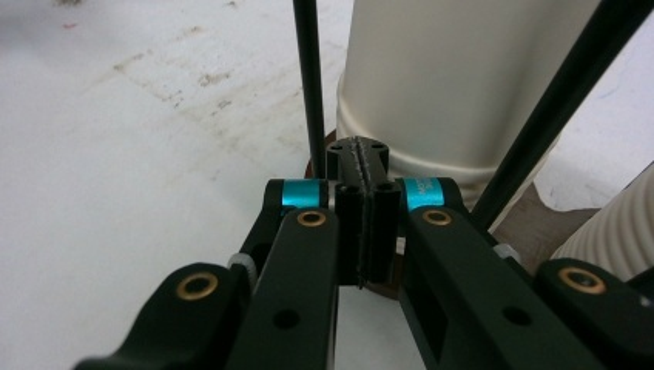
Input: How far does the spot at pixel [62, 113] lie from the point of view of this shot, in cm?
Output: 21.2
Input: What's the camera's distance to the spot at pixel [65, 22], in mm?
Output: 289
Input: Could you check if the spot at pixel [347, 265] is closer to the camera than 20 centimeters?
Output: yes
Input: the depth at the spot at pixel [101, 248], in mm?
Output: 151
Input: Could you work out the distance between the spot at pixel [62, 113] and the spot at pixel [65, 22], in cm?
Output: 13.6
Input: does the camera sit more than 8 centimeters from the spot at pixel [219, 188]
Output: yes
